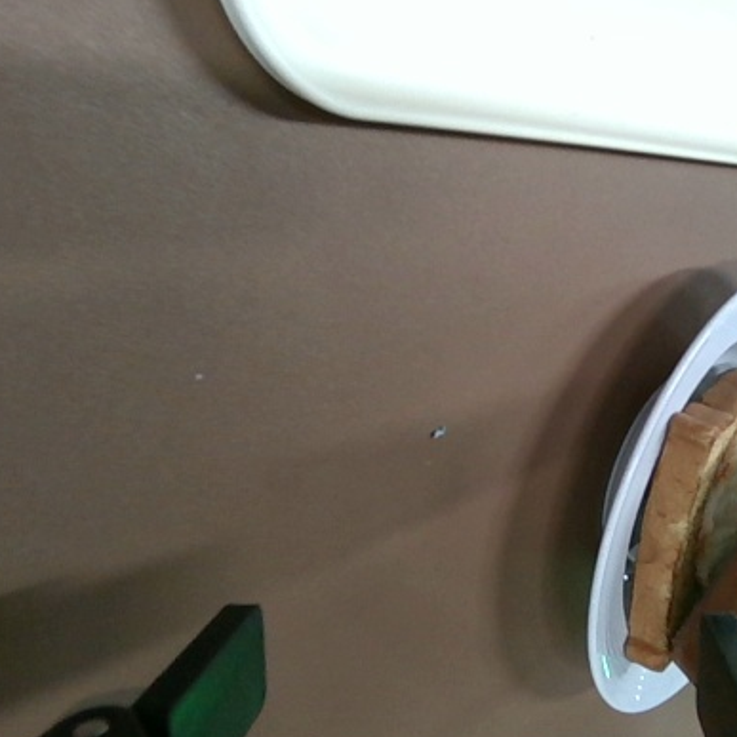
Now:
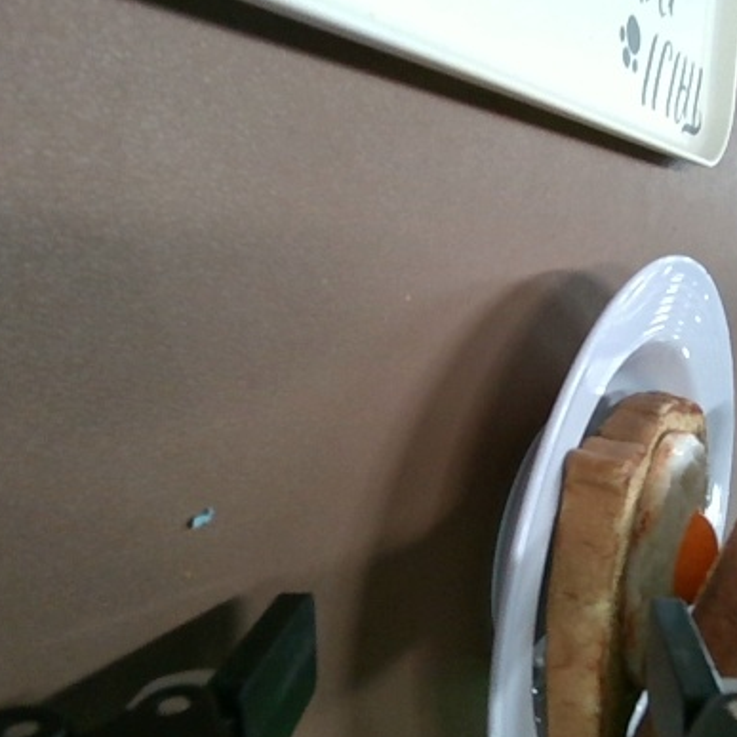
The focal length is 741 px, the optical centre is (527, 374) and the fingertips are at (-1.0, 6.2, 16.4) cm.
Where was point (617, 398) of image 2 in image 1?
[724, 369]
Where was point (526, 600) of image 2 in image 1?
[629, 511]
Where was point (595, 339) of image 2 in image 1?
[704, 338]
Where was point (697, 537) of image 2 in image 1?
out of view
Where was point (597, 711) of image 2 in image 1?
[668, 596]
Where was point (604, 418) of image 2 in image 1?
[708, 386]
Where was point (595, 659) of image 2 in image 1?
[672, 561]
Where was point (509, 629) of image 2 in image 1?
[613, 530]
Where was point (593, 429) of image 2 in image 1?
[697, 396]
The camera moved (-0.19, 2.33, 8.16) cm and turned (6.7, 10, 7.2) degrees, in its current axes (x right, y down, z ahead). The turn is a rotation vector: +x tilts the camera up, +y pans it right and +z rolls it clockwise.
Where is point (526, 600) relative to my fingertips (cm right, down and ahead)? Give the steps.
Match in image 1: (629, 511)
Lens distortion: small
Without the rotation = (629, 511) rotated by (-6.7, -10, -7.2) degrees = (522, 595)
Parallax in y = 595 - 600 = -5 px, too small to triangulate
Depth ≈ 19.3 cm
Right of the camera = (x - centre x) × depth / focal length = (526 - 527) × 19.3 / 741 = 0.0 cm
Down from the camera = (y - centre y) × depth / focal length = (600 - 374) × 19.3 / 741 = 5.9 cm
From the fingertips = (right, down, depth) - fingertips = (0.0, 5.9, 19.3) - (-1.0, 6.2, 16.4) = (1.0, -0.3, 2.9) cm
Between the fingers? no
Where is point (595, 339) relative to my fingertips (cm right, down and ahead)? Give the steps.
Match in image 1: (704, 338)
Lens distortion: small
Without the rotation = (704, 338) rotated by (-6.7, -10, -7.2) degrees = (571, 411)
Parallax in y = 411 - 339 = 72 px
Pixels from centre = 411 - 374 = 37 px
Depth = (focal length × move down - pixels from centre × move ahead) / parallax = (741 × 2.33 - 37 × 8.16) / 72 = (1726.53 - 301.92) / 72 = 1424.61 / 72 = 19.8 cm
Right of the camera = (x - centre x) × depth / focal length = (595 - 527) × 19.8 / 741 = 1.8 cm
Down from the camera = (y - centre y) × depth / focal length = (339 - 374) × 19.8 / 741 = -0.9 cm
From the fingertips = (right, down, depth) - fingertips = (1.8, -0.9, 19.8) - (-1.0, 6.2, 16.4) = (2.8, -7.1, 3.4) cm
Between the fingers? no
